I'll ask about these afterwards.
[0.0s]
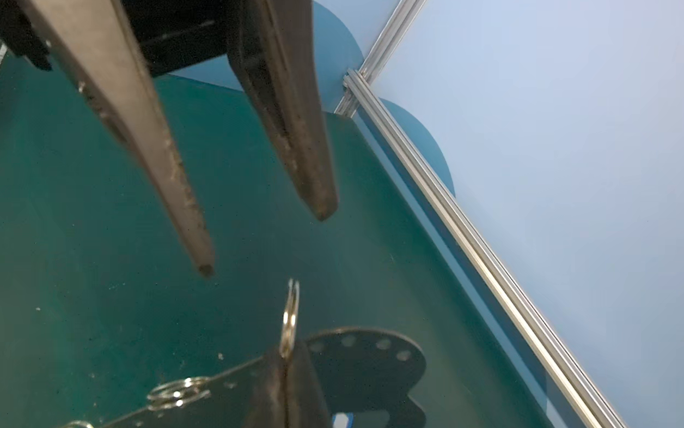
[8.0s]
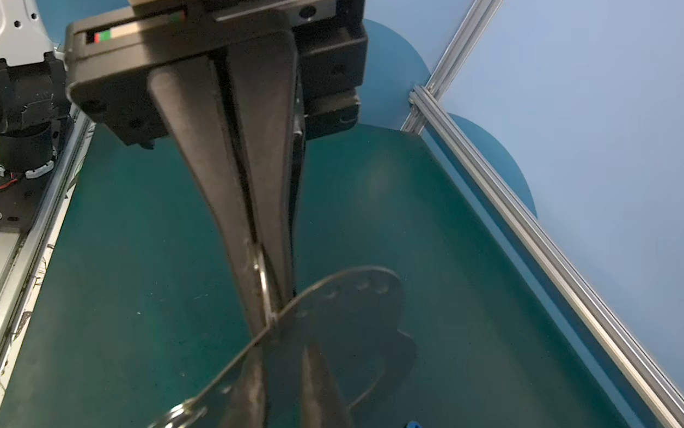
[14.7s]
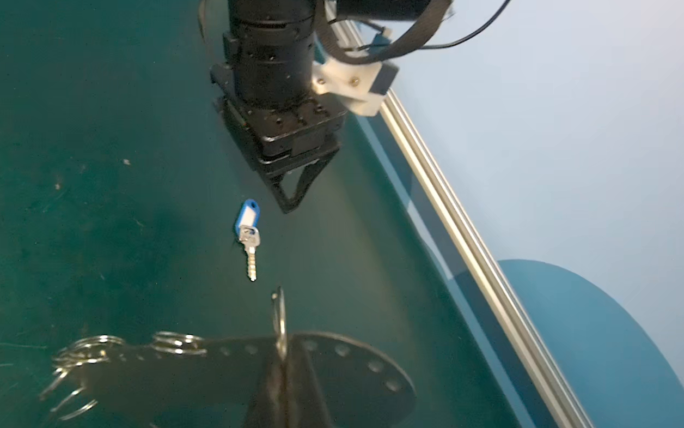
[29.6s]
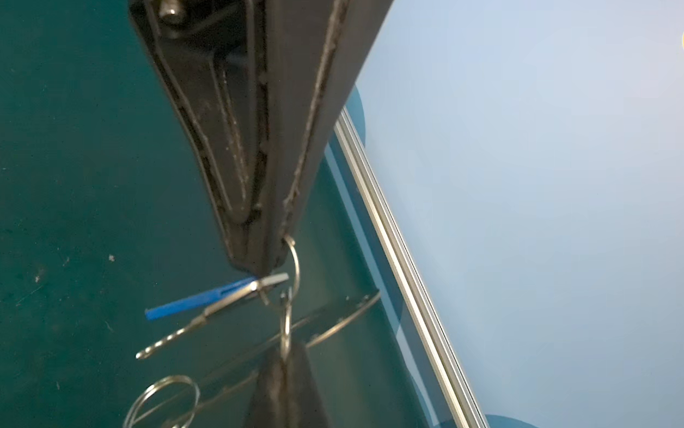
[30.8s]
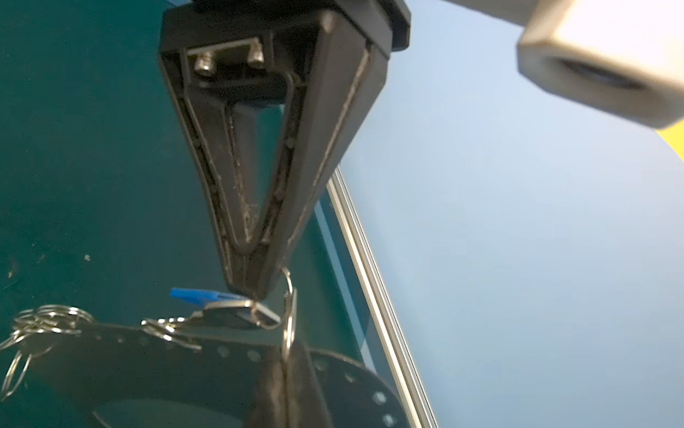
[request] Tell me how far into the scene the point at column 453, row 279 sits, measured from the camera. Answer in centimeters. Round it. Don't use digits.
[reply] Sixty-three centimetres
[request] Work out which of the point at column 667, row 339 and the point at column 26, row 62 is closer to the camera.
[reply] The point at column 26, row 62
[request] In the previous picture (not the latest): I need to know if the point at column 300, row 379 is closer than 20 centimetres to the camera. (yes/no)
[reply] Yes
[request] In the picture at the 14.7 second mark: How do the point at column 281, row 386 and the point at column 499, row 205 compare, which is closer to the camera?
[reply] The point at column 281, row 386
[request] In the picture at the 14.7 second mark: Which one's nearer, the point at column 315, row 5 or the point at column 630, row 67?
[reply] The point at column 315, row 5
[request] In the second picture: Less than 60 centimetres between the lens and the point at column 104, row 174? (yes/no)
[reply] Yes
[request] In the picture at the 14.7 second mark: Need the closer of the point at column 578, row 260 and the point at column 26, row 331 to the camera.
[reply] The point at column 26, row 331
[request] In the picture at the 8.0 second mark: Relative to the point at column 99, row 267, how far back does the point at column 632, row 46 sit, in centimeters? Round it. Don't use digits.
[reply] Twenty-two centimetres
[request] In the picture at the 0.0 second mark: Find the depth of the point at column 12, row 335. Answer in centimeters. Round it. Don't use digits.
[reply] Twenty-eight centimetres
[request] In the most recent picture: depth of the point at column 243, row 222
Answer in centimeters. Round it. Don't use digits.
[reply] Twelve centimetres
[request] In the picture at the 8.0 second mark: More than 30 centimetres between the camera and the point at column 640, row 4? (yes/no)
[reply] Yes
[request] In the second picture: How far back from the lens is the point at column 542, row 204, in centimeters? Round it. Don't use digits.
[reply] Seventy-two centimetres
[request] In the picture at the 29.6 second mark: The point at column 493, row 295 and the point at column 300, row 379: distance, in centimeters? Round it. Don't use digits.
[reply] Fifty-seven centimetres
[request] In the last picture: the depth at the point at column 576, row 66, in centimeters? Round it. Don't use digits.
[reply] Nine centimetres
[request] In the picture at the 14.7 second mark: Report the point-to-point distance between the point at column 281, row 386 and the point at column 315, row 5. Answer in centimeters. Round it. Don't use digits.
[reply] Nineteen centimetres
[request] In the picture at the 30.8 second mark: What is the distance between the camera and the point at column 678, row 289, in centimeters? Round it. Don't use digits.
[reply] Fifty-one centimetres
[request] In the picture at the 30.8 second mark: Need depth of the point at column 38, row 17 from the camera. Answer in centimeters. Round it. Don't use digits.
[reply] Thirty-six centimetres
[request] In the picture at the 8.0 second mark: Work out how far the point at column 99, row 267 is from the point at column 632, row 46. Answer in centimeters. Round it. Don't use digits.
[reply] Seventy-nine centimetres
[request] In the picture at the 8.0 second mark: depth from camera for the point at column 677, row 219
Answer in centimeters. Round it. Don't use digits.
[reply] Fifty-seven centimetres
